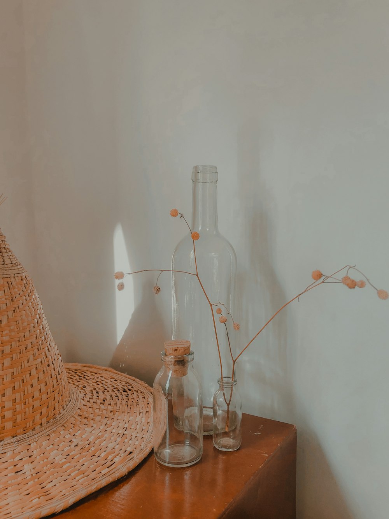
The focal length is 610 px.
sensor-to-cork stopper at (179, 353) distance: 61 centimeters
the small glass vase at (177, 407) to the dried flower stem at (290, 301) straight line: 16 centimeters
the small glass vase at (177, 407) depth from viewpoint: 63 centimeters
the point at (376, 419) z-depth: 65 centimeters
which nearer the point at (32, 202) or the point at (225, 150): the point at (225, 150)
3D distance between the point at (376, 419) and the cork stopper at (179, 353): 23 centimeters
